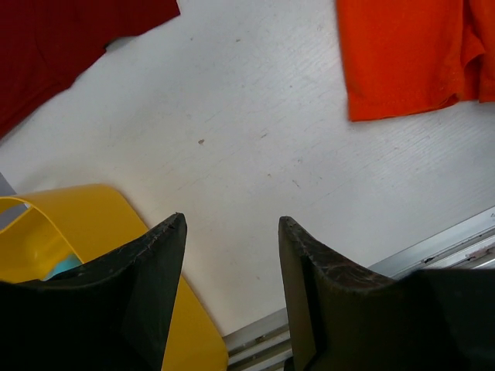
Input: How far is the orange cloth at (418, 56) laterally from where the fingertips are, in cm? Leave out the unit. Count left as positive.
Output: -15.6
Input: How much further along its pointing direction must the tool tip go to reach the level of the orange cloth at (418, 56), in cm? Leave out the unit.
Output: 17.0
